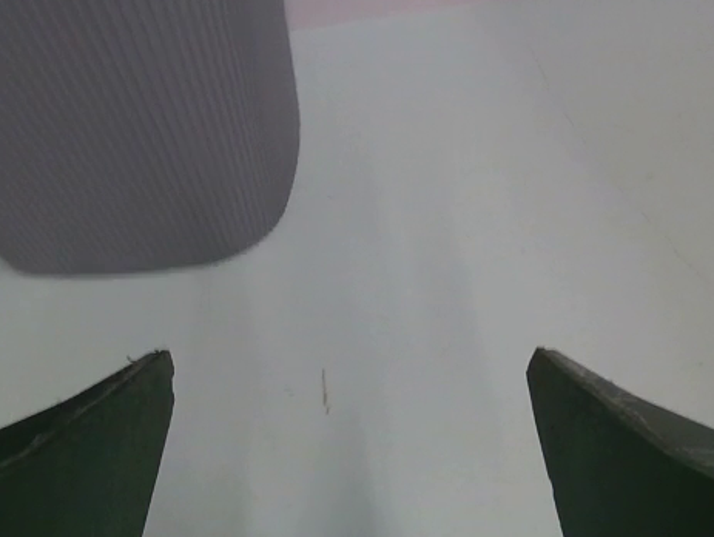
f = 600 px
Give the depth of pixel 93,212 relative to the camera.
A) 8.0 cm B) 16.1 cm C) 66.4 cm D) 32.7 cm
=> D)
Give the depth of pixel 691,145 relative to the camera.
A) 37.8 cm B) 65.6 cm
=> A)
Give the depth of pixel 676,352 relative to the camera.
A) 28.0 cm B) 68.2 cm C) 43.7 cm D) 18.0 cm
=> A)
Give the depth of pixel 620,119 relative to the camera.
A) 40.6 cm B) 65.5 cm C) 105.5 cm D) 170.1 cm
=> A)
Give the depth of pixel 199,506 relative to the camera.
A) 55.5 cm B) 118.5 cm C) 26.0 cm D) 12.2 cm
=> C)
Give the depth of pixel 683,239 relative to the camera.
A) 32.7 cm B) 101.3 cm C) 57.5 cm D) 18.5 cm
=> A)
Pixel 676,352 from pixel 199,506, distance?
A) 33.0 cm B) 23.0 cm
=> B)
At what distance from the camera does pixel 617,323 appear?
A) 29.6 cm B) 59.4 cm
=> A)
